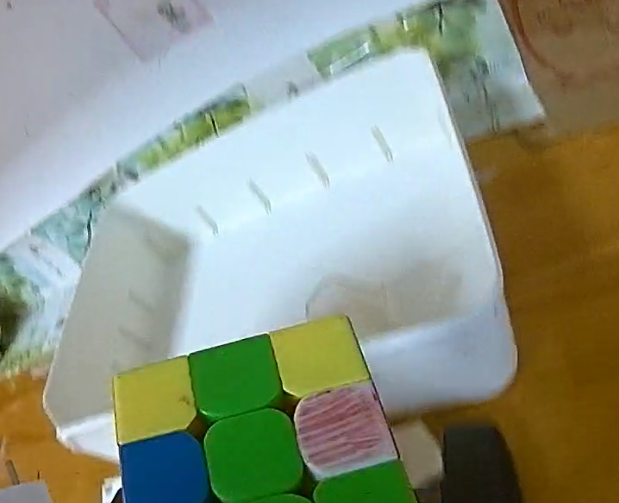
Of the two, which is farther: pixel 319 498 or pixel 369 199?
pixel 369 199

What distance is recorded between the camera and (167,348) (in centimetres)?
43.3

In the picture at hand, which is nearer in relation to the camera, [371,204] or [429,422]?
[429,422]

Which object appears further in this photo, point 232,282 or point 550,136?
point 232,282

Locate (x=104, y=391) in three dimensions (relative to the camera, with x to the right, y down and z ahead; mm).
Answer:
(-159, 104, 381)

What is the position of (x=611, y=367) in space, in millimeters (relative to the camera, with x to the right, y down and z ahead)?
(158, 52, 241)

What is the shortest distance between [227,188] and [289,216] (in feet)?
0.201

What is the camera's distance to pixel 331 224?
1.384ft

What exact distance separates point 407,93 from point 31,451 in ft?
1.574

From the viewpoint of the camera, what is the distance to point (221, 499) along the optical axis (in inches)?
3.57

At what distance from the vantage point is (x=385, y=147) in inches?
16.67

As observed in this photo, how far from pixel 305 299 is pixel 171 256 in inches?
7.26

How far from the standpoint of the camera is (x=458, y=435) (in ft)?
0.786

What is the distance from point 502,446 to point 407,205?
0.675ft

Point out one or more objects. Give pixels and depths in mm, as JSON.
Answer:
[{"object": "puzzle cube", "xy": [259, 476], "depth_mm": 93}]

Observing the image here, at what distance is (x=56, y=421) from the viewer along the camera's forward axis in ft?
1.090

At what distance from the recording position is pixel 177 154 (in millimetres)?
481

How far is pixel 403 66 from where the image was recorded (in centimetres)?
37.1
